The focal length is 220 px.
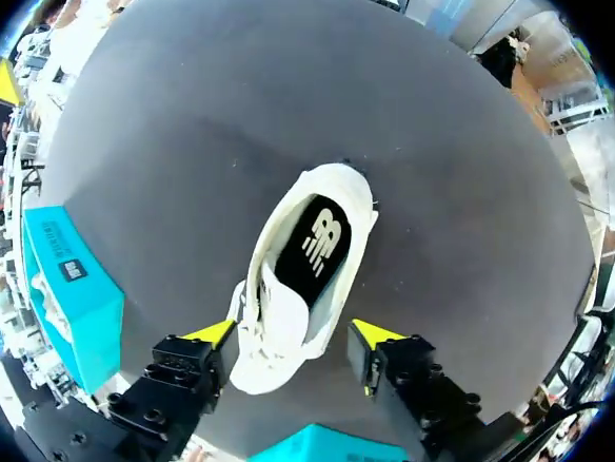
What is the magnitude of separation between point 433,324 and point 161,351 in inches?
11.70

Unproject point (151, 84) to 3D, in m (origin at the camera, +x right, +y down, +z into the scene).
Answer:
(-0.261, -0.254, 0.248)

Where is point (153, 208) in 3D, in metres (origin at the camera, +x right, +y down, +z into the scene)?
(-0.224, -0.035, 0.268)

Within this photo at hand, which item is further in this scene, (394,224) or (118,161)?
(118,161)

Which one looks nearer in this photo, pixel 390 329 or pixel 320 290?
pixel 320 290

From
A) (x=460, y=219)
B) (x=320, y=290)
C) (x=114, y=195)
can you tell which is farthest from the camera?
(x=114, y=195)

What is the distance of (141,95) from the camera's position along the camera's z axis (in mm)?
251

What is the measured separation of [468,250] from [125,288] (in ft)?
1.773

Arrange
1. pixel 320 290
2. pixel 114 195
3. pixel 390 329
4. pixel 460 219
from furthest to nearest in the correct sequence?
pixel 114 195 > pixel 390 329 > pixel 460 219 > pixel 320 290

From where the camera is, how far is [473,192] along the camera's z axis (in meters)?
0.221

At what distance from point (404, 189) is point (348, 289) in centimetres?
13.7

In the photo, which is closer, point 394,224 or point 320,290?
point 320,290

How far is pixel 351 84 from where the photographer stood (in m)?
0.223

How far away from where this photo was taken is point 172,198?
0.262 meters

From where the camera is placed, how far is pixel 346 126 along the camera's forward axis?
0.230 metres

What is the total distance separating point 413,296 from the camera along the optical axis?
24.3 cm

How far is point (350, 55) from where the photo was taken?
21.7 cm

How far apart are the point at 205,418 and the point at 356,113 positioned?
1.983 feet

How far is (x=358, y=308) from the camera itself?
0.251 m

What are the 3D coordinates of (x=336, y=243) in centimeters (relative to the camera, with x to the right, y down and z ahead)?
(2.6, 1.1, 19.9)

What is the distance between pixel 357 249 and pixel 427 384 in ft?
0.375

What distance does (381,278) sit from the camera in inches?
9.63

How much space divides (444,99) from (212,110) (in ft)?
0.999
